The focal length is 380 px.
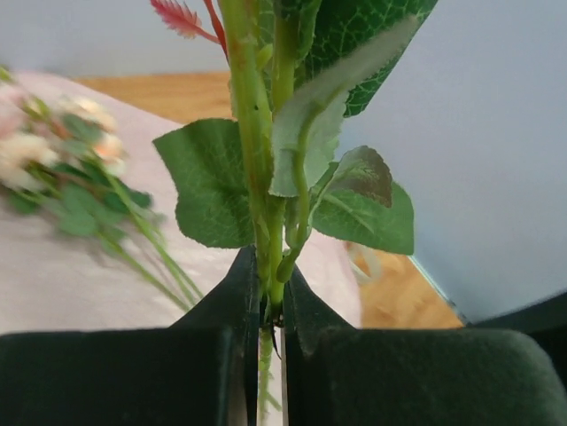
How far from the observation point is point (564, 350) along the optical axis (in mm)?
197

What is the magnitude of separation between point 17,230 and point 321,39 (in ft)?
1.537

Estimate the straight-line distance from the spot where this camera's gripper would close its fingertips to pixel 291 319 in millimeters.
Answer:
63

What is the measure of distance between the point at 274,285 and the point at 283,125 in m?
0.051

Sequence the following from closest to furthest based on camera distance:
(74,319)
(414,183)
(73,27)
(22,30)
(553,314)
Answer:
1. (553,314)
2. (74,319)
3. (22,30)
4. (73,27)
5. (414,183)

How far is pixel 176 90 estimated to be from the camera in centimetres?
71.1

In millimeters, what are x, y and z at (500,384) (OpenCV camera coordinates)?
(18, 14, 31)

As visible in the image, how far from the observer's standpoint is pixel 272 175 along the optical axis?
91mm

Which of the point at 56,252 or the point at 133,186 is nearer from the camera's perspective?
the point at 56,252

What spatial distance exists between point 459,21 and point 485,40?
57mm

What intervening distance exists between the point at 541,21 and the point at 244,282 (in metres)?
0.700

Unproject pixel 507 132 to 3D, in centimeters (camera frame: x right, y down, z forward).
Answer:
(38.3, -13.7, 65.8)

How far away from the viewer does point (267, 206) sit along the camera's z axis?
9.7 centimetres

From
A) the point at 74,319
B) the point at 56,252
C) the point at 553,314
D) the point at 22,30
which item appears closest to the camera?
the point at 553,314

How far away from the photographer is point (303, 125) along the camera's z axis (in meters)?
0.083

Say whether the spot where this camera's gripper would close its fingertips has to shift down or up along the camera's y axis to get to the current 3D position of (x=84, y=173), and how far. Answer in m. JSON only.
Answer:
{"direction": "up", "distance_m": 0.068}

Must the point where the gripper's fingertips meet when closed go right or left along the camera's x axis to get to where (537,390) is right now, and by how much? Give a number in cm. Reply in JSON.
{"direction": "right", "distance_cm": 2.4}

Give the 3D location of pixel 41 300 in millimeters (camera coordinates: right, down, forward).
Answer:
(-257, 92, 396)

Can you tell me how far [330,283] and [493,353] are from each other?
56.4 cm

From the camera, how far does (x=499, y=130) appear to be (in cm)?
66.5

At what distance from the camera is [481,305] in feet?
2.538

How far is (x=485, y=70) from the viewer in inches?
25.74

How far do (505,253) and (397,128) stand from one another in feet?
1.035

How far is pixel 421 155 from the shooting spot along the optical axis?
2.515 ft

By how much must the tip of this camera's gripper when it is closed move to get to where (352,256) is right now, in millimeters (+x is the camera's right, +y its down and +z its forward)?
(123, 55, 524)

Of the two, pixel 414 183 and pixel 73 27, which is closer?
pixel 73 27

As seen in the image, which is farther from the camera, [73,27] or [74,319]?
[73,27]
